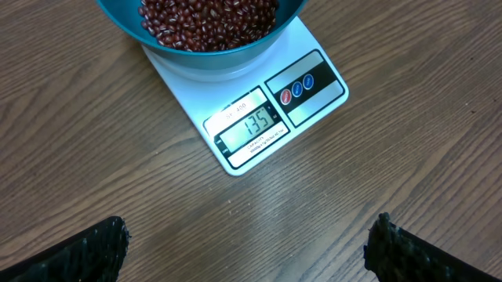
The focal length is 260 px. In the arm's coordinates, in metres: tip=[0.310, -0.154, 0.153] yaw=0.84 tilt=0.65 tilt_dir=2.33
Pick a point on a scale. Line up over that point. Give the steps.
Scale: at (253, 103)
Where the gripper would land: (241, 205)
Error right in the image: about 0.010 m
Error up in the image: about 0.099 m
Image right, in the arm's axes = (cos(yaw), sin(yaw)) = (cos(0.84), sin(0.84)) = (0.667, 0.745)
Image up, in the arm's axes = (-sin(yaw), cos(yaw)) = (-0.745, 0.667)
Move = error right * image right + error up * image up = 0.010 * (0.667, 0.745) + 0.099 * (-0.745, 0.667) = (-0.067, 0.073) m
Target = tip + move = (0.310, -0.154) + (-0.067, 0.073) = (0.243, -0.081) m
Distance to move = sqrt((-0.067)^2 + 0.073^2) = 0.099 m
Lined up to begin with (within 0.02 m)? 0.099 >= 0.02, so no
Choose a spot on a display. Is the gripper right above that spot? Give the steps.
Display: at (256, 122)
Where the gripper would land: (241, 205)
Error right in the image: about 0.014 m
Error up in the image: about 0.080 m
Image right, in the arm's axes = (cos(yaw), sin(yaw)) = (cos(0.84), sin(0.84)) = (0.667, 0.745)
Image up, in the arm's axes = (-sin(yaw), cos(yaw)) = (-0.745, 0.667)
Move = error right * image right + error up * image up = 0.014 * (0.667, 0.745) + 0.080 * (-0.745, 0.667) = (-0.050, 0.064) m
Target = tip + move = (0.310, -0.154) + (-0.050, 0.064) = (0.260, -0.090) m
Distance to move = sqrt((-0.050)^2 + 0.064^2) = 0.081 m
Lined up (within 0.02 m)? 0.081 >= 0.02, so no
